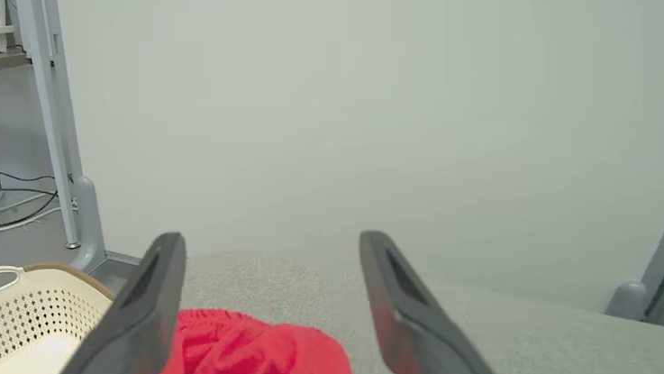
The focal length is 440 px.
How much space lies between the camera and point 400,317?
0.081 metres

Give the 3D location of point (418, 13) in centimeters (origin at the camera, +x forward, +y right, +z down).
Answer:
(62.0, 11.5, -23.2)

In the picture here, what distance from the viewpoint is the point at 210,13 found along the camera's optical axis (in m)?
0.670

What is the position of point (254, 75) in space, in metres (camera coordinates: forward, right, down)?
(0.695, -0.122, -0.176)

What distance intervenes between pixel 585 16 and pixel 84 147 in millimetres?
835

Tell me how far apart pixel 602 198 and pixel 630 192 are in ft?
0.115

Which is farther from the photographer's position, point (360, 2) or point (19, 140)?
point (19, 140)

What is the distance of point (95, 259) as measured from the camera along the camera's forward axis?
0.891 metres

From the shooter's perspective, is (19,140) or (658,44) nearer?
(658,44)

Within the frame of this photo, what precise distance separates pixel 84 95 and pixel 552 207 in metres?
0.805

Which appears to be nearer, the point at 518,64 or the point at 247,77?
the point at 518,64

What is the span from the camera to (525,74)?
0.623m

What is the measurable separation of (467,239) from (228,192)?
0.414 meters

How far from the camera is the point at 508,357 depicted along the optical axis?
32.8 centimetres

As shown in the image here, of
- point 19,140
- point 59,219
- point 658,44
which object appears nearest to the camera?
point 658,44

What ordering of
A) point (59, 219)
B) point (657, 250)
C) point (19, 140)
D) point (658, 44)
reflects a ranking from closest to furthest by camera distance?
point (658, 44), point (657, 250), point (59, 219), point (19, 140)

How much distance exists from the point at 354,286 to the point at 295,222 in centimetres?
39.0

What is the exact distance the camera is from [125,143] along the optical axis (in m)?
0.791

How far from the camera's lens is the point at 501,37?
61.2 centimetres

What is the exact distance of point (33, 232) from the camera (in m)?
1.082

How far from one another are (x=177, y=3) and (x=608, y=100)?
62.5 centimetres

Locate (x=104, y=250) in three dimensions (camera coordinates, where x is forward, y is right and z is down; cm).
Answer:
(91.1, -49.5, 13.9)

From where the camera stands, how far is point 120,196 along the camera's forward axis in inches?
33.19
